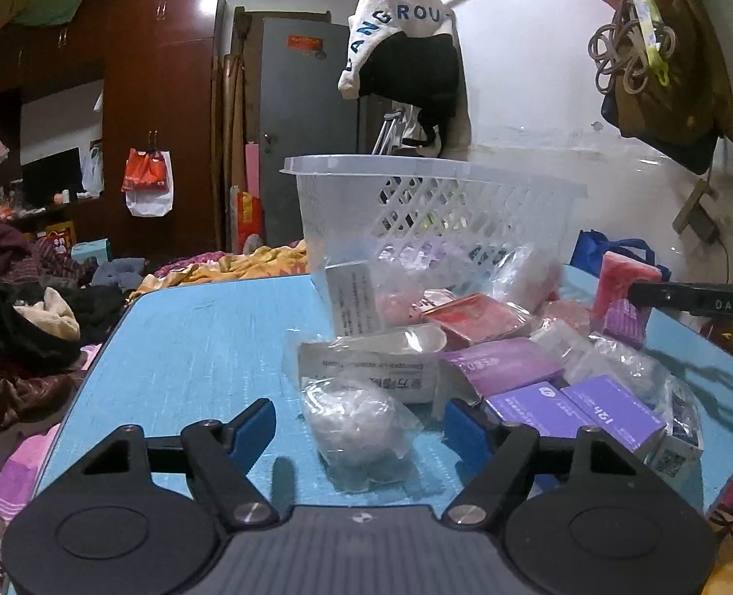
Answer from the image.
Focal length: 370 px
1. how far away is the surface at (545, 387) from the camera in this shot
0.14 m
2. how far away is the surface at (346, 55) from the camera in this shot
2.35 m
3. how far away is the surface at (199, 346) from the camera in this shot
0.24 m
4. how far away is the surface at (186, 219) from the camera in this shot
2.15 m
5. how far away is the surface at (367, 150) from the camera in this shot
2.66 m
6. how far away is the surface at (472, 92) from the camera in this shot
1.23 m
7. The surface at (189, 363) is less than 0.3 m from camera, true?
Yep
